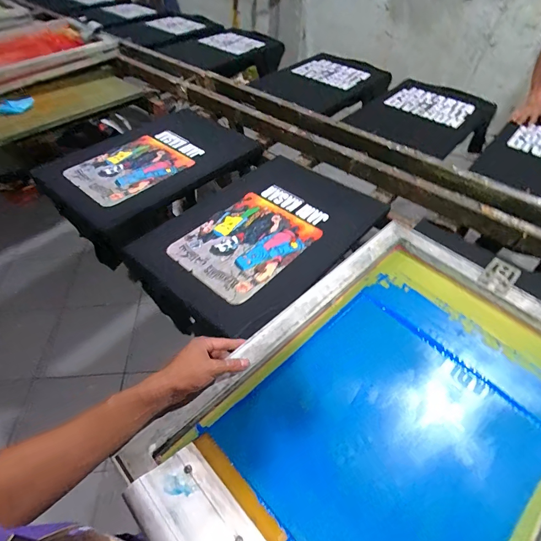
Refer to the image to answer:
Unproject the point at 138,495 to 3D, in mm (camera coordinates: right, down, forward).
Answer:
(-147, 250, 372)

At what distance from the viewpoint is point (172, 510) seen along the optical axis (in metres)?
0.38

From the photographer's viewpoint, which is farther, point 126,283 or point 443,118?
point 126,283

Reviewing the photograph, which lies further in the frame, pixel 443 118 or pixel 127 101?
pixel 127 101

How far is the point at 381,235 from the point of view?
0.72m

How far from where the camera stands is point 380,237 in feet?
2.34

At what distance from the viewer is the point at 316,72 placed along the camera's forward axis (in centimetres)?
162.2

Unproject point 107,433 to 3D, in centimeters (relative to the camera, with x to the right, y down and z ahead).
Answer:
(-19.2, 19.3, 39.6)

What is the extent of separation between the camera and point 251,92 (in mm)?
1449

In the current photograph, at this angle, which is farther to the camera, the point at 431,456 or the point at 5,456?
the point at 431,456

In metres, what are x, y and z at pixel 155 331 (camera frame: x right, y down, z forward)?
(-0.598, 0.318, 1.749)

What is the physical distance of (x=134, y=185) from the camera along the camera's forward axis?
0.99 meters

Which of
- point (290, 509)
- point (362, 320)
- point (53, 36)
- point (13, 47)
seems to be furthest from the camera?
point (53, 36)

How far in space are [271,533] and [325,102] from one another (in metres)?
1.62

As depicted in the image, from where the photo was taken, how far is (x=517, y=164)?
1.20 metres

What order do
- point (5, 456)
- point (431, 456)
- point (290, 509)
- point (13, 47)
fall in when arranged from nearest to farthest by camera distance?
point (5, 456), point (290, 509), point (431, 456), point (13, 47)

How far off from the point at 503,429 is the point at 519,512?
0.345 ft

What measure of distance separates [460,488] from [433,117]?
4.318 ft

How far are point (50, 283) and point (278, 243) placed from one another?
1.51 m

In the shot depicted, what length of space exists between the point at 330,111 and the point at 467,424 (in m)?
1.41

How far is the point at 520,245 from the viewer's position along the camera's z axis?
868 mm

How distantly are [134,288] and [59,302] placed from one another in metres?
0.40

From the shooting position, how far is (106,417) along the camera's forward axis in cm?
40.0
